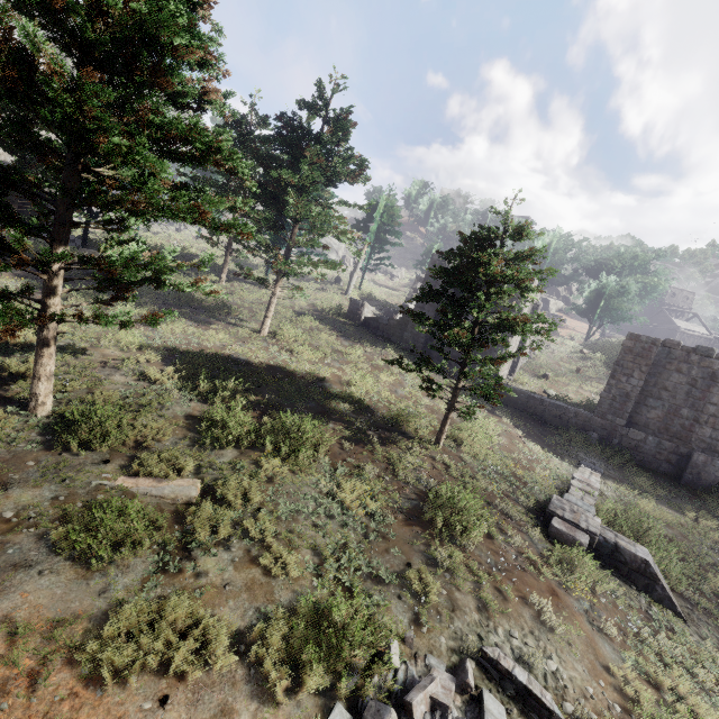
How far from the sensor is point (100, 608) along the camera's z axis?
477cm

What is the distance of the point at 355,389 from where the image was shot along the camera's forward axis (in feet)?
47.4

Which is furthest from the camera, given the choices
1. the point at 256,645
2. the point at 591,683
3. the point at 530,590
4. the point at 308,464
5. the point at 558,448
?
the point at 558,448

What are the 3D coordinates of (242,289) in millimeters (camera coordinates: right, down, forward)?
(-7705, -4608, 23594)

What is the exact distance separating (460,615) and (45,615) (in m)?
6.22

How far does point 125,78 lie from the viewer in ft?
24.0

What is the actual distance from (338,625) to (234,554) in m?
2.15

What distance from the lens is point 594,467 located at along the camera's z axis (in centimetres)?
1505

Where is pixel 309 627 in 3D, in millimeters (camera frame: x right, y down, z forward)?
(-752, 4029, 5406)

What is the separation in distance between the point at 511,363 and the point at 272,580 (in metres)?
21.7

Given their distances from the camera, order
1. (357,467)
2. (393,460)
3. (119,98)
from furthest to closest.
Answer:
(393,460) > (357,467) > (119,98)

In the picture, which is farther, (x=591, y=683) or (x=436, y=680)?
(x=591, y=683)

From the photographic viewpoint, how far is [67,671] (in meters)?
4.05

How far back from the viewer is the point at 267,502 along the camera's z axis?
735cm

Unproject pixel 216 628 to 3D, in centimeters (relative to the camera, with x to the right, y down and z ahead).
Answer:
(-197, 370, 495)

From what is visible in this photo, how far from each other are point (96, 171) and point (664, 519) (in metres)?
19.7

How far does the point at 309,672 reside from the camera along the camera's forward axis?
16.0ft

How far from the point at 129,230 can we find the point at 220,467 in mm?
5797

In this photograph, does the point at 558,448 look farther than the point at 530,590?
Yes

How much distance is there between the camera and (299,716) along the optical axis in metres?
4.52

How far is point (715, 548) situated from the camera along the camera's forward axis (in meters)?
12.0

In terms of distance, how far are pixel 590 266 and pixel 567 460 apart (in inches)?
1747
